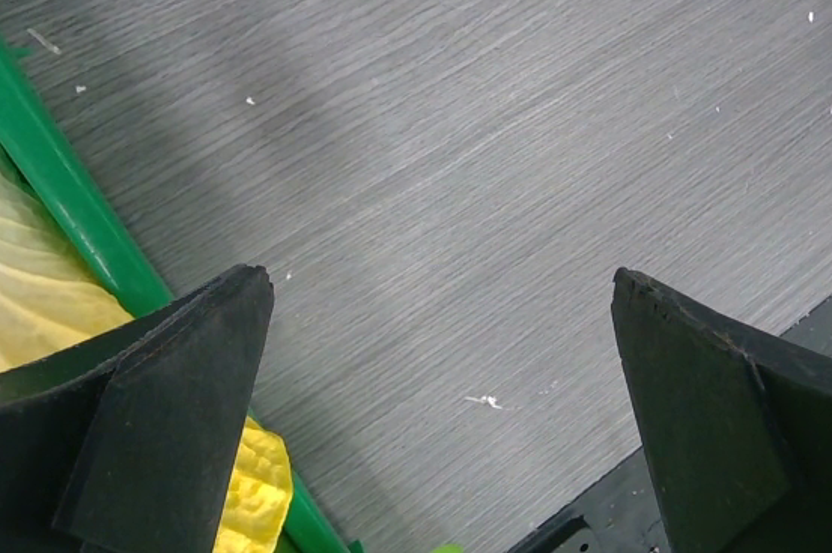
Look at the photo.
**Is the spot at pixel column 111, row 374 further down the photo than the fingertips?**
Yes

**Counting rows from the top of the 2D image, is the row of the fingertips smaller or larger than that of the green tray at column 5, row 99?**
Larger

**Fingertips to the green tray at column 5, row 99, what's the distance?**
Roughly 11.6cm

